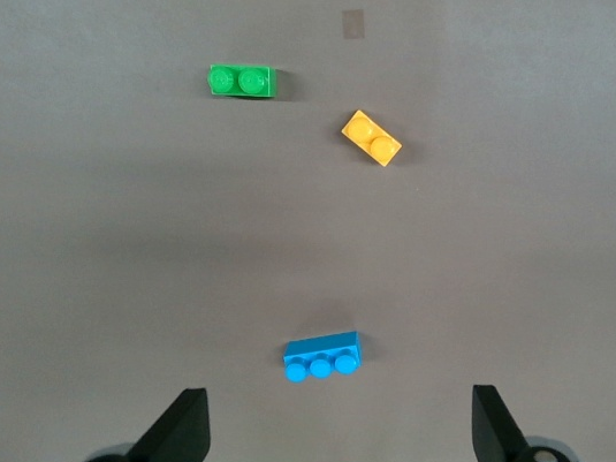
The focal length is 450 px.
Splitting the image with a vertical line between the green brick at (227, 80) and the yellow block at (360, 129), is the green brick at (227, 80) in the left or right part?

left

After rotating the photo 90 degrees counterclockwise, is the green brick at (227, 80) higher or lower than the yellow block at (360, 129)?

lower

